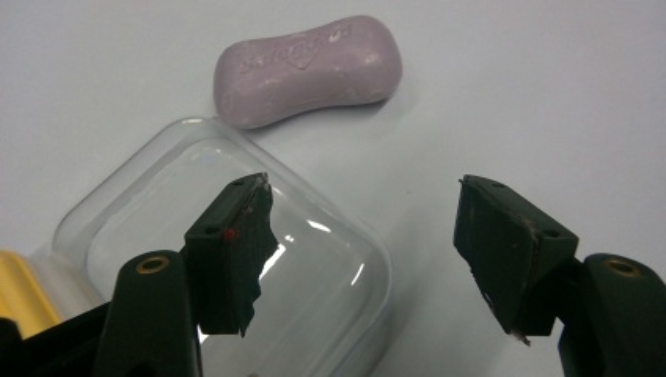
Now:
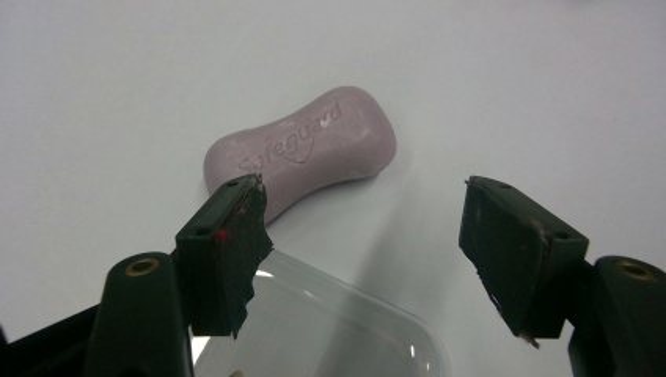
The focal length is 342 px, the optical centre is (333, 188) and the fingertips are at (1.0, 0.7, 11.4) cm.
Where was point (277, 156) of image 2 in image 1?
[280, 59]
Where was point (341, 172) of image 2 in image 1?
[338, 87]
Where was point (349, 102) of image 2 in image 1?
[361, 25]
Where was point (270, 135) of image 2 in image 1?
[279, 42]
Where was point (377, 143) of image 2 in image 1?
[381, 65]
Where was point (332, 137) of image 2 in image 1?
[336, 50]
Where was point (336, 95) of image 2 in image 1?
[352, 18]
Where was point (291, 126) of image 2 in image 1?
[301, 37]
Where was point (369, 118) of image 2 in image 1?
[378, 40]
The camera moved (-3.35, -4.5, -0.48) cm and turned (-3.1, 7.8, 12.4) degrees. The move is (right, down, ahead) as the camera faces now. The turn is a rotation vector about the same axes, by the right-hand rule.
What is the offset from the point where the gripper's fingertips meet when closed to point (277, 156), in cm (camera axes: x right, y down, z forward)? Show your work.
Same point in image 1: (280, 59)
Lens distortion: small
Corrected for the turn = (280, 59) rotated by (3.1, -7.8, -12.4) degrees = (199, 53)
Shift in y = 53 - 156 = -103 px
Pixels from centre = 53 - 188 = -135 px
Depth = (focal length * move down - pixels from centre * move ahead) / shift = (342 * (-4.5) - (-135) * (-0.48)) / (-103) = (-1539 - 64.8) / (-103) = -1603.8 / (-103) = 15.6 cm
Right of the camera = (x - centre x) * depth / focal length = (277 - 333) * 15.6 / 342 = -2.6 cm
Down from the camera = (y - centre y) * depth / focal length = (156 - 188) * 15.6 / 342 = -1.5 cm
Offset = (right, down, depth) - fingertips = (-2.6, -1.5, 15.6) - (1.0, 0.7, 11.4) = (-3.6, -2.2, 4.2) cm
Would closing now pinch that exact spot? no
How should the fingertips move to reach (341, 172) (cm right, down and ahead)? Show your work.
Same point in image 1: (338, 87)
Lens distortion: small
Corrected for the turn = (338, 87) rotated by (3.1, -7.8, -12.4) degrees = (267, 72)
Shift in y = 72 - 172 = -100 px
Pixels from centre = 72 - 188 = -116 px
Depth = (focal length * move down - pixels from centre * move ahead) / shift = (342 * (-4.5) - (-116) * (-0.48)) / (-100) = (-1539 - 55.68) / (-100) = -1594.68 / (-100) = 15.9 cm
Right of the camera = (x - centre x) * depth / focal length = (341 - 333) * 15.9 / 342 = 0.4 cm
Down from the camera = (y - centre y) * depth / focal length = (172 - 188) * 15.9 / 342 = -0.7 cm
Offset = (right, down, depth) - fingertips = (0.4, -0.7, 15.9) - (1.0, 0.7, 11.4) = (-0.6, -1.4, 4.5) cm
Would closing now pinch that exact spot? no
